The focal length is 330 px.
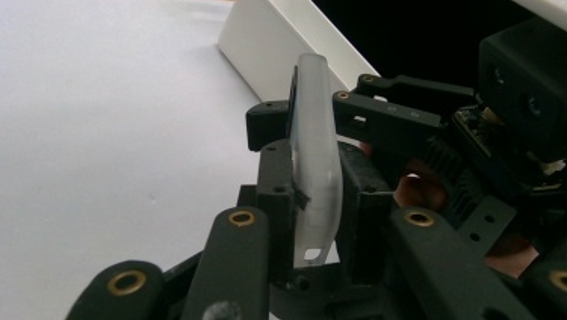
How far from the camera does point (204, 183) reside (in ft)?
0.90

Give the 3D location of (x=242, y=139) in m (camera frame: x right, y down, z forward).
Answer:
(-0.042, -0.021, 0.333)

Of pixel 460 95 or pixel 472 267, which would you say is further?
pixel 460 95

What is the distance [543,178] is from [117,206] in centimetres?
23.2

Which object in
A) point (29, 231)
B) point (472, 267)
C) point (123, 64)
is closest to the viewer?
point (472, 267)

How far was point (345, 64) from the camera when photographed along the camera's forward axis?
394 mm

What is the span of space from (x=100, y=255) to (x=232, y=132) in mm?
171

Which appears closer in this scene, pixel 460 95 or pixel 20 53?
pixel 460 95

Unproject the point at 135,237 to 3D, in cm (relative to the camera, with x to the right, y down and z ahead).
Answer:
(-9.9, 5.2, 21.6)

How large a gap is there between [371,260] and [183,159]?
0.23 m

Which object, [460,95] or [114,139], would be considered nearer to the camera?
[460,95]

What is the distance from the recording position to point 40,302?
168 mm

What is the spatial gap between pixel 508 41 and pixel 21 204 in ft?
0.83

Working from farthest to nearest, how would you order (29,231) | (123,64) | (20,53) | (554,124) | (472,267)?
(123,64) → (20,53) → (29,231) → (554,124) → (472,267)

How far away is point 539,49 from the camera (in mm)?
107

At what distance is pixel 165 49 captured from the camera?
0.35 metres

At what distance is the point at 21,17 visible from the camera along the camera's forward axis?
0.884ft

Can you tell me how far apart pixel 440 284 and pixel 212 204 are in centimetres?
23.1

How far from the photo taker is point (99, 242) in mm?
202

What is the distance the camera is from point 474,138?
0.12m

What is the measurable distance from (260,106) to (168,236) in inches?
5.19

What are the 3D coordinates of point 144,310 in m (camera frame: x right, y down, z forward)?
(-0.021, 0.023, 0.049)

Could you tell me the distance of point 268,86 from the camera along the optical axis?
1.225ft
